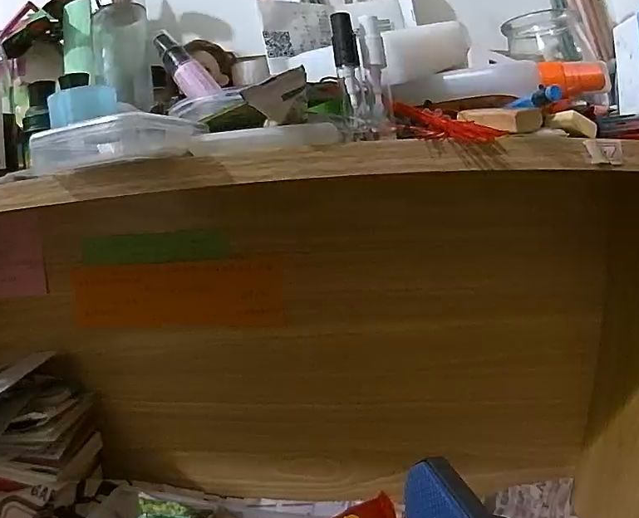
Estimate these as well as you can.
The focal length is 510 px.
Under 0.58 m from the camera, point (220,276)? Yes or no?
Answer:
yes
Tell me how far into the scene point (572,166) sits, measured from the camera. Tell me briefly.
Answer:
0.222 m, roughly.
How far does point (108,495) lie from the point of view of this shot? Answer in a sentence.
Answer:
The depth is 0.411 m.
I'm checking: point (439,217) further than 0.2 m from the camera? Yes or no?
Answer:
yes
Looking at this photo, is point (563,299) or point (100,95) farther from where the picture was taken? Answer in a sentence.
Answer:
I'd go with point (563,299).
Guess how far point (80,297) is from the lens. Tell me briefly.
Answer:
Roughly 0.462 m from the viewpoint.
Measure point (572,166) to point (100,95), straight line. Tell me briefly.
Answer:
Approximately 0.225 m.
